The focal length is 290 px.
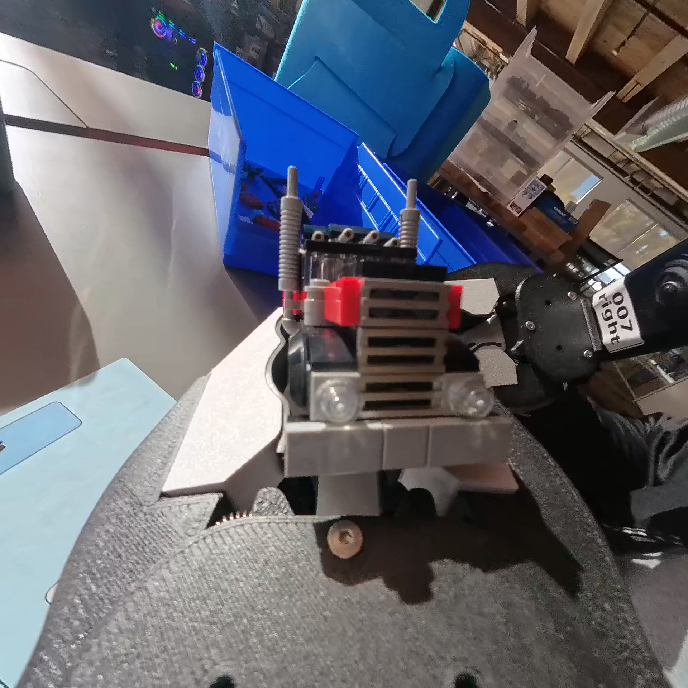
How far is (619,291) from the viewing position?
16.6 centimetres

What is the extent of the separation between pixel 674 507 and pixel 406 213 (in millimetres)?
272

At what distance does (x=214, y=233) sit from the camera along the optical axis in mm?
281

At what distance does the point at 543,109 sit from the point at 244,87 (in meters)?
1.553

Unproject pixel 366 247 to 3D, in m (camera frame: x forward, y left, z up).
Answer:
(0.085, -0.006, 0.028)

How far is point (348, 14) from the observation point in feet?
1.433

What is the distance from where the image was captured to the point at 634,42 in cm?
417.7

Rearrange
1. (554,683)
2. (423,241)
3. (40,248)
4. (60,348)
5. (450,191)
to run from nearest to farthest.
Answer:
(554,683), (60,348), (40,248), (423,241), (450,191)

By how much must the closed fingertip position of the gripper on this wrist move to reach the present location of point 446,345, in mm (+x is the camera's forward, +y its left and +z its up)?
(-92, -21, -16)

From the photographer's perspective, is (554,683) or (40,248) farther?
(40,248)

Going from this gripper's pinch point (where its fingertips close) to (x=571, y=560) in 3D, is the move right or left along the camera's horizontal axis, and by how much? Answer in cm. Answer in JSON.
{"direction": "right", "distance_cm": 4.0}

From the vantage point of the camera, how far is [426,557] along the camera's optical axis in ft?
0.157

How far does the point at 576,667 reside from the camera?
0.038m

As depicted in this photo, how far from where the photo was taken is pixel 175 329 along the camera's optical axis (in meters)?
0.193

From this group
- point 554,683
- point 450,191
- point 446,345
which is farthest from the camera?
point 450,191

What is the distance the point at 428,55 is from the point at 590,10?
6.353 m

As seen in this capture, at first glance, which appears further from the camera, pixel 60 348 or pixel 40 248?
pixel 40 248

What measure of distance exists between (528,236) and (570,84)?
618.6 centimetres

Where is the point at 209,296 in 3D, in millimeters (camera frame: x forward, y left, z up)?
(227, 106, 37)

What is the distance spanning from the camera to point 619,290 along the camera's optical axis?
0.540 feet

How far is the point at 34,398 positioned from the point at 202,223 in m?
0.205

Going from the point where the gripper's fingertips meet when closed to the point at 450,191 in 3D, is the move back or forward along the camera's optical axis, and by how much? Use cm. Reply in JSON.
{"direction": "forward", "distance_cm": 172.0}

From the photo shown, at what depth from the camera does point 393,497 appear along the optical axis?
0.091 meters

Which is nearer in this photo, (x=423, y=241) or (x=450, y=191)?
(x=423, y=241)

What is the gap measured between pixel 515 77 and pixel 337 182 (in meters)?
1.455

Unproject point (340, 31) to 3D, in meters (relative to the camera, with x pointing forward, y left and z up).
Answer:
(0.449, 0.005, 0.486)

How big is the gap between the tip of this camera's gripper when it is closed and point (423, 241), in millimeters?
218
